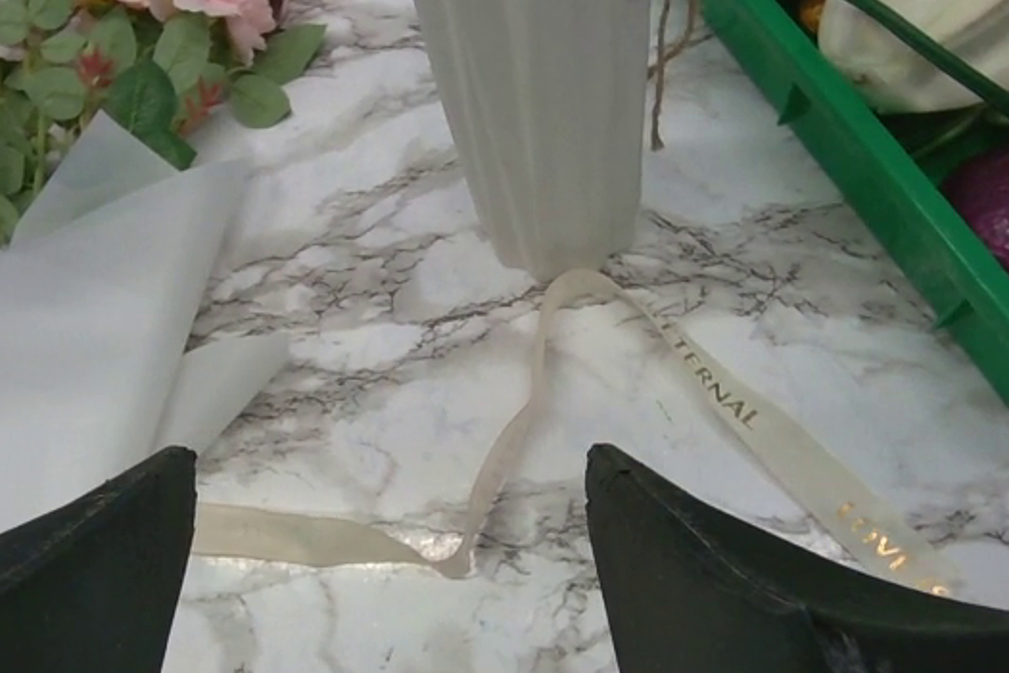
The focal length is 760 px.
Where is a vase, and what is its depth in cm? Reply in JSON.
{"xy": [534, 14], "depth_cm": 22.5}
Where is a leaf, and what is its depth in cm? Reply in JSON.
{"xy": [290, 52], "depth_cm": 47.6}
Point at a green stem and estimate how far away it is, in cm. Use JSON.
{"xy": [952, 64], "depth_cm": 29.0}
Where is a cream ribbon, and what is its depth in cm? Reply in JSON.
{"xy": [823, 486], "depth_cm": 32.1}
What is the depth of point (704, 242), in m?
0.374
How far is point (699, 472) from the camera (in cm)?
33.5
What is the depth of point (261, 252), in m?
0.436
